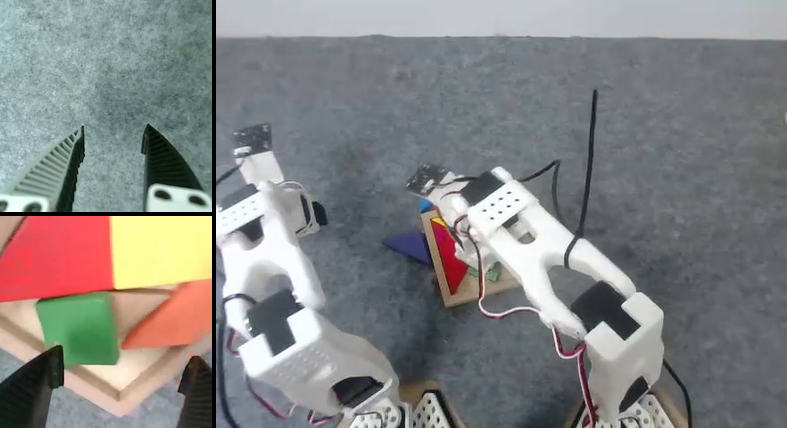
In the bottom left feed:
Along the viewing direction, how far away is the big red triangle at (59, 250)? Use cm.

11.6 cm

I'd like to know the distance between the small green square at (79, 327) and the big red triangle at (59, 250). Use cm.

3.8 cm

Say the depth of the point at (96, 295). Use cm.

12.2 cm

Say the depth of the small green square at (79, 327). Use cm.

12.9 cm

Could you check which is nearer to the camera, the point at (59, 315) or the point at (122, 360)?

The point at (59, 315)

